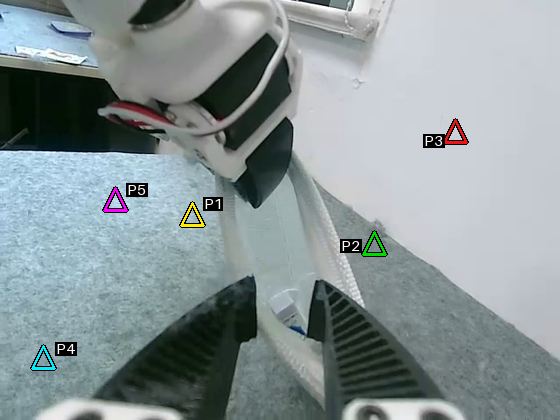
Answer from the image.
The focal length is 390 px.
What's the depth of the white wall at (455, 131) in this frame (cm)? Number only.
46.6
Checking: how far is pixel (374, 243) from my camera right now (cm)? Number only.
45.7
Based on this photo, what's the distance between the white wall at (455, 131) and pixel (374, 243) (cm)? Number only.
16.4
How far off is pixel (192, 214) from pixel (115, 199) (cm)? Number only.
7.8
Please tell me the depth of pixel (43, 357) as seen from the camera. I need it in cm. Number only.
24.7
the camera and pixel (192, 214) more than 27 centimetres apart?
yes
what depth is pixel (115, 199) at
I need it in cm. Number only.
40.2
